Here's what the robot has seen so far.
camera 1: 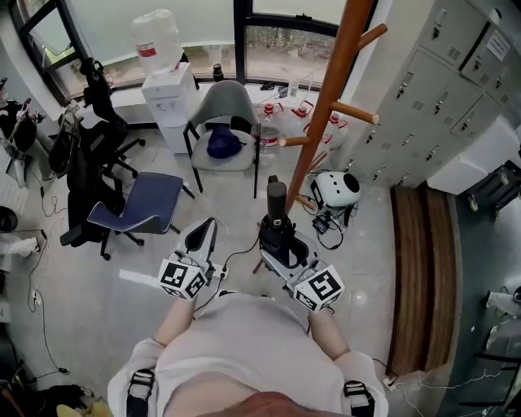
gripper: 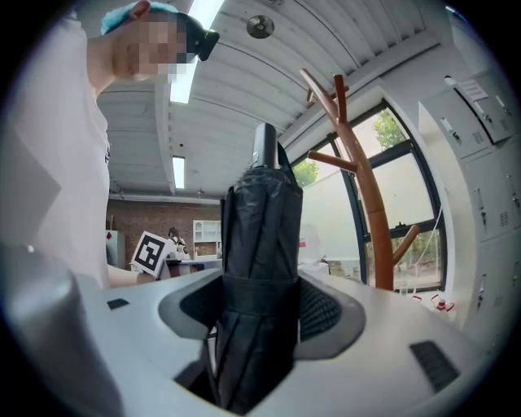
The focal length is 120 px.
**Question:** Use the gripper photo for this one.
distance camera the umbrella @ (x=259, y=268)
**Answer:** around 0.07 m

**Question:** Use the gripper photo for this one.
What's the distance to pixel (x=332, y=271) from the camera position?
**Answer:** around 1.56 m

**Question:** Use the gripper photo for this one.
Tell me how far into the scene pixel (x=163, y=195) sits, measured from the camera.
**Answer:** around 3.12 m

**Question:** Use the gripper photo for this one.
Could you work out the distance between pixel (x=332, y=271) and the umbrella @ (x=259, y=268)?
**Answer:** around 2.02 m

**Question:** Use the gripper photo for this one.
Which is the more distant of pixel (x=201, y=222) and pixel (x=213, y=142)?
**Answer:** pixel (x=201, y=222)

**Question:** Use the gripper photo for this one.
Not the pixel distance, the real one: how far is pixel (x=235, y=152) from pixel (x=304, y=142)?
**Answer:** around 1.35 m

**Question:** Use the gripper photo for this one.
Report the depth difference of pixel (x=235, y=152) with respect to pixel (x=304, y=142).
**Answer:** around 0.54 m

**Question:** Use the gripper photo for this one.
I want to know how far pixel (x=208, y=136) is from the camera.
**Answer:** around 1.82 m

